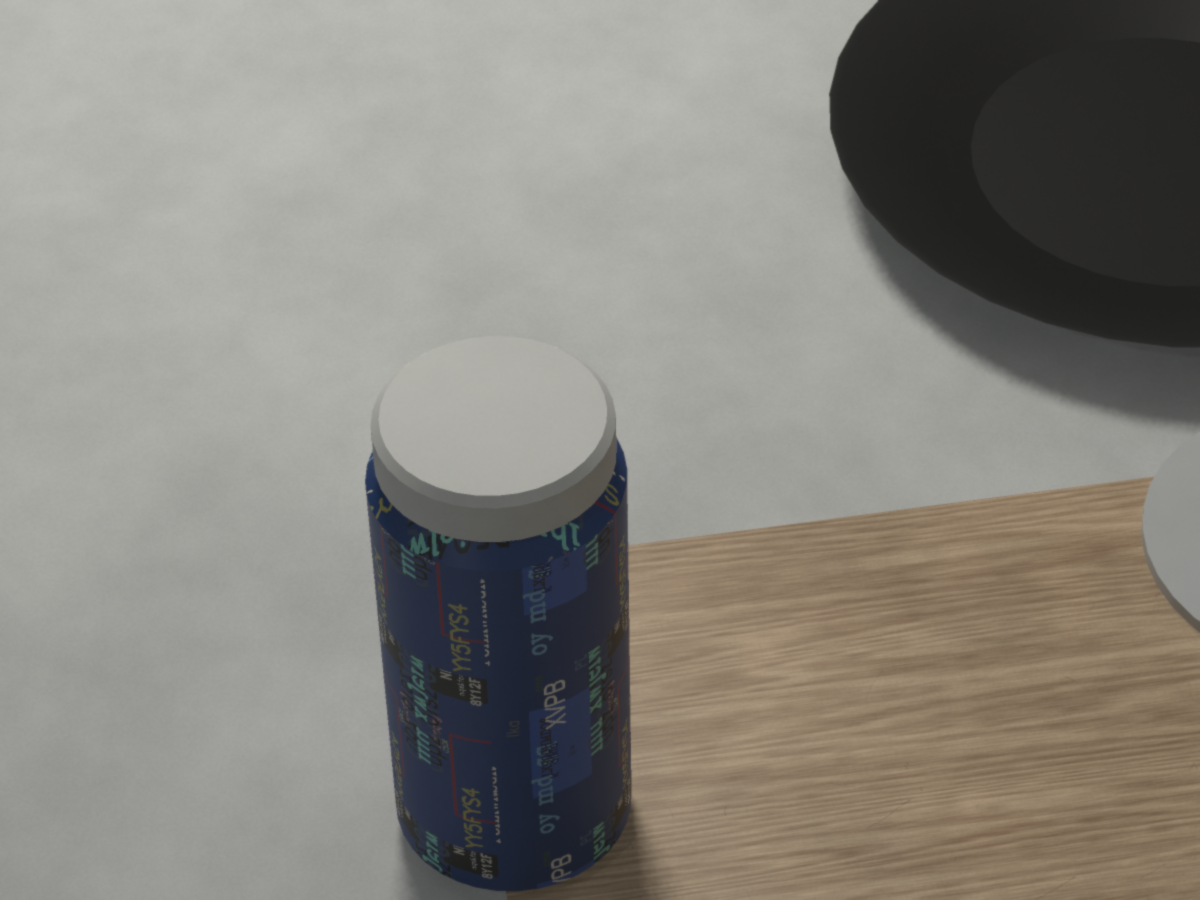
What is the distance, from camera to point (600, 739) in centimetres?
79.1

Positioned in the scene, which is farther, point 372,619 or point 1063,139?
point 1063,139

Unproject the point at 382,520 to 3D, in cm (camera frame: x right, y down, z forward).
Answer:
(-5.0, 1.6, 74.3)

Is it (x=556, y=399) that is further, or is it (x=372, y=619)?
(x=372, y=619)

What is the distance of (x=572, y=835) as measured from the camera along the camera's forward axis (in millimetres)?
807

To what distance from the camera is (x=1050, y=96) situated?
3.424 feet

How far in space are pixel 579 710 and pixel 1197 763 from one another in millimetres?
180

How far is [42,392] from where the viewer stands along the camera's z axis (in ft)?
3.145

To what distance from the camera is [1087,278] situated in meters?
0.978

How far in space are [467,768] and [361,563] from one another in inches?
5.36

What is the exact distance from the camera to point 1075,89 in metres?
1.046

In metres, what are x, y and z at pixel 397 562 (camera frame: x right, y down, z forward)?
(-0.047, 0.026, 0.744)

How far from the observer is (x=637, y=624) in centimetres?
88.8

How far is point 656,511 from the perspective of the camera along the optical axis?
3.018 ft

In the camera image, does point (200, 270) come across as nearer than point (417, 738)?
No

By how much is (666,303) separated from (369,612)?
0.498ft

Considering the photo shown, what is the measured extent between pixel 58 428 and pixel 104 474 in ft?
0.082

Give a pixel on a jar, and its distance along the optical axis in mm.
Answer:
(503, 610), 741 mm
